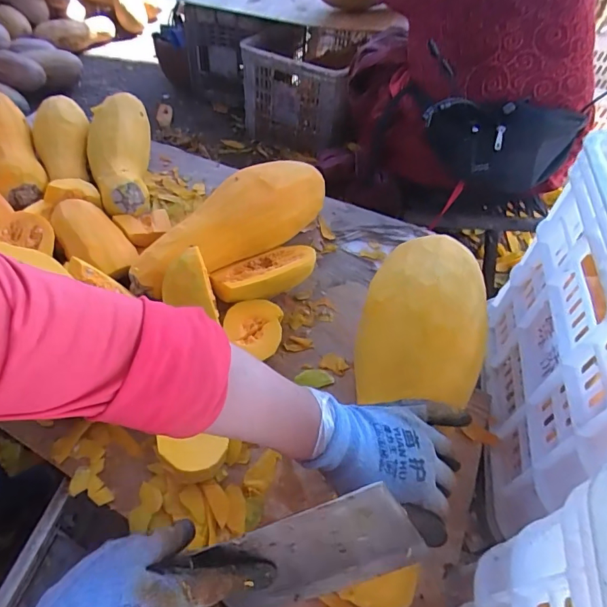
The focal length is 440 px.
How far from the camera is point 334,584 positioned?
394 mm

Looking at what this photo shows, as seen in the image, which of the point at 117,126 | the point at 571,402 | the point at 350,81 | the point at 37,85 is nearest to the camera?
the point at 571,402

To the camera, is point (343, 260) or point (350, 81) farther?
point (350, 81)

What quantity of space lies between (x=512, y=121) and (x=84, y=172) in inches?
29.37

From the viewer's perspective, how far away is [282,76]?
1.160 meters

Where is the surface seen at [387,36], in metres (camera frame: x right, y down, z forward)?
(0.189, -0.614, 0.989)

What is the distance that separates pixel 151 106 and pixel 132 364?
1434 millimetres

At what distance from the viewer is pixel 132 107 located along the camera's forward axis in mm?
727

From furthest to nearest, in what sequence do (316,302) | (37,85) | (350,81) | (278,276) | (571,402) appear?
1. (37,85)
2. (350,81)
3. (316,302)
4. (278,276)
5. (571,402)

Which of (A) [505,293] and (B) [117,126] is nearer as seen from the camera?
(A) [505,293]

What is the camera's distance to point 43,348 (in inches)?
9.30

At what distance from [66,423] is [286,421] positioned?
1.020 feet

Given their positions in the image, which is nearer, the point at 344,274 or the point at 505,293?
the point at 505,293

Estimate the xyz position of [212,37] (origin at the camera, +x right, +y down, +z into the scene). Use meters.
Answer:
(-0.266, -0.775, 1.193)

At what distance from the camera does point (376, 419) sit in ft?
1.364

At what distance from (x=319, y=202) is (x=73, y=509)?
54.6 centimetres

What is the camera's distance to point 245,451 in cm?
50.9

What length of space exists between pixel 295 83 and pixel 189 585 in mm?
1159

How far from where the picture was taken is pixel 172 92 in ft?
4.694

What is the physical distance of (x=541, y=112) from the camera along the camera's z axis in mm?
714

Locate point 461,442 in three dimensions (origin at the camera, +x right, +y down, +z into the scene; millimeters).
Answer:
(177, 156, 546)

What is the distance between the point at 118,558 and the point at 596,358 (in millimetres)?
419

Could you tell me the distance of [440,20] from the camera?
78.8cm
